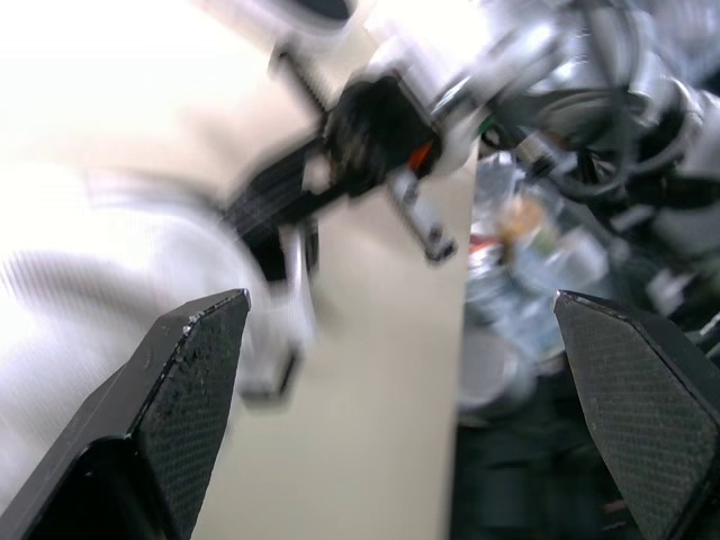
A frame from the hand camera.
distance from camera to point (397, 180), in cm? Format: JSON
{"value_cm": 18.3}

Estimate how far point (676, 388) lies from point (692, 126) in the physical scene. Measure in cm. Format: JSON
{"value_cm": 30.1}

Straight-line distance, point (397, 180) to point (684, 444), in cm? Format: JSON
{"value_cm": 14.1}

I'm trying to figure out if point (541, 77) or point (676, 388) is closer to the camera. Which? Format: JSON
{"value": "point (676, 388)"}

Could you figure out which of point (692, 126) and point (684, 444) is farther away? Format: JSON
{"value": "point (692, 126)"}

